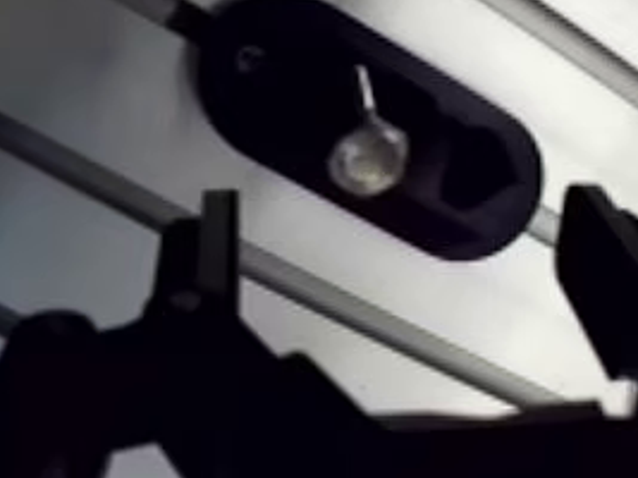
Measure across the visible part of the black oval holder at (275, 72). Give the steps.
Physical span ≈ 4.5 cm
Edge pixels: (319, 196), (403, 49)
Span in pixels = √((403 - 319)² + (196 - 49)²) = 169 px
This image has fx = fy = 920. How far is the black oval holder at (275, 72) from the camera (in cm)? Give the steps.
Depth = focal length × physical span / span in pixels = 920 × 4.5 / 169 = 24.5 cm
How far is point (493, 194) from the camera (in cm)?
24.6
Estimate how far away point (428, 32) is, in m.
0.25
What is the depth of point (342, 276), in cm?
25.9
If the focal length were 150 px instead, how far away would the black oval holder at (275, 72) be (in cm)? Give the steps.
Depth = focal length × physical span / span in pixels = 150 × 4.5 / 169 = 4.0 cm
